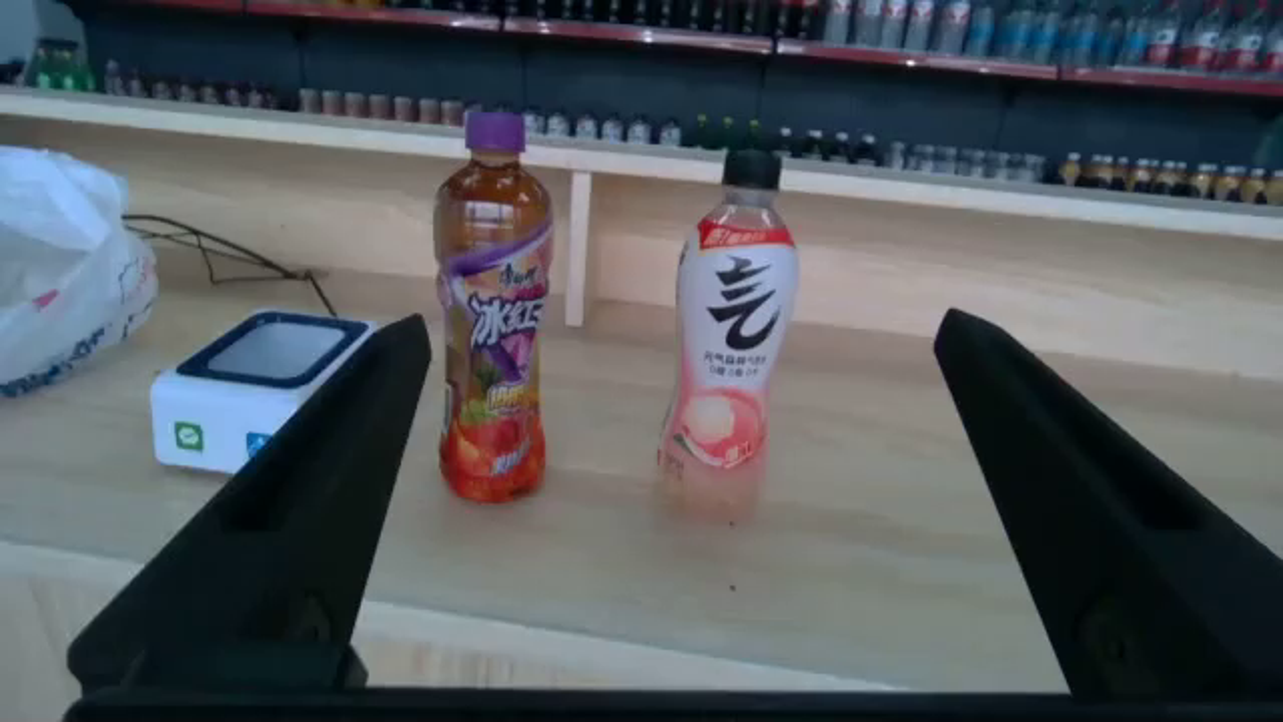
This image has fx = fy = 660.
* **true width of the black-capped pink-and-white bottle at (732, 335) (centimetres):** 5.6
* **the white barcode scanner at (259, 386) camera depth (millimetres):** 378
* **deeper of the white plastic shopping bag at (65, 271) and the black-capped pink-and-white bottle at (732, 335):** white plastic shopping bag
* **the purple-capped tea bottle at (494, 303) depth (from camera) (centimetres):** 33.4
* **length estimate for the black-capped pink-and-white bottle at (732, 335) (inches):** 8.0
